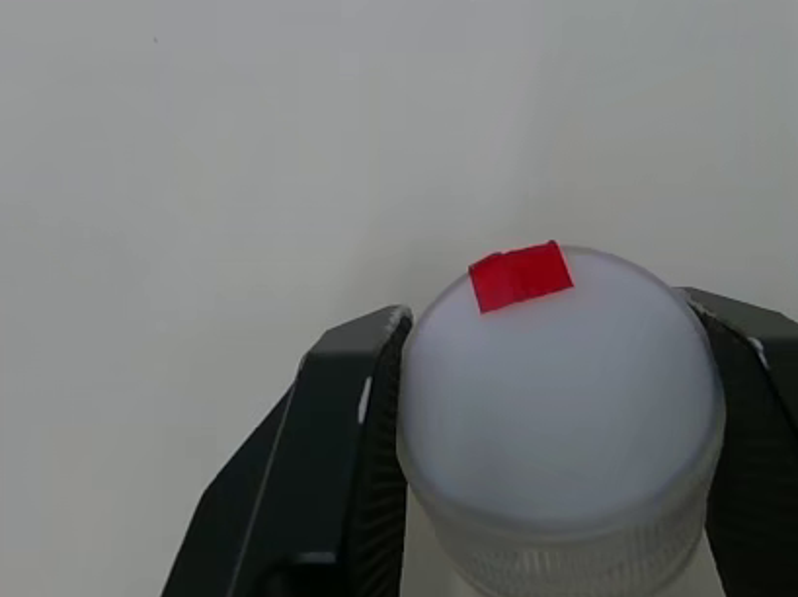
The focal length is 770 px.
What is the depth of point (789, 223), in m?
0.125
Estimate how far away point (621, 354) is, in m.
0.078
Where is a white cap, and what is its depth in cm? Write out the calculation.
Pixel: (558, 420)
Edge pixels: (401, 432), (714, 362)
Size in the image = sqrt((714 - 401)^2 + (432 - 362)^2) = 321 px
Physical size ≈ 3.4 cm
Distance = focal length * physical size / size in the image = 770 * 3.4 / 321 = 8.2 cm
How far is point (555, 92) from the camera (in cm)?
14.1
